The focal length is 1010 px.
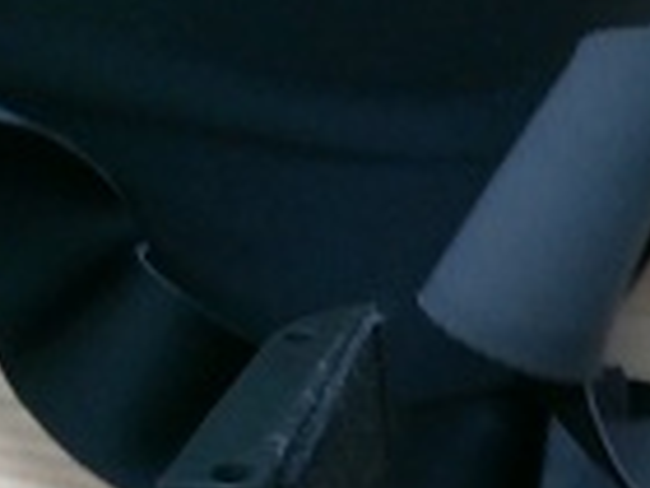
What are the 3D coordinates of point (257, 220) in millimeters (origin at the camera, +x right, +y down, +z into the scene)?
(-12, -4, 205)

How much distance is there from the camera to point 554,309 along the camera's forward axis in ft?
0.368

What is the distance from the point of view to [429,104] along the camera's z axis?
211mm

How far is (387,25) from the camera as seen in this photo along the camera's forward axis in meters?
0.221

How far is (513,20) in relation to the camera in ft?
0.721

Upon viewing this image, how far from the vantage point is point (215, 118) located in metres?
0.216

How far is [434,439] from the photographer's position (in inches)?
6.29

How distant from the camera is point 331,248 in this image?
0.198m

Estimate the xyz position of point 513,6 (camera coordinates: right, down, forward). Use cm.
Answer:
(4.1, -5.2, 22.2)

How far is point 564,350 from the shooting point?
0.112 meters

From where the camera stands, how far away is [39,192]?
188 millimetres

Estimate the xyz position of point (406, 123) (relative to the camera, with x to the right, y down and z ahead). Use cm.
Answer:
(1.7, -2.4, 21.0)
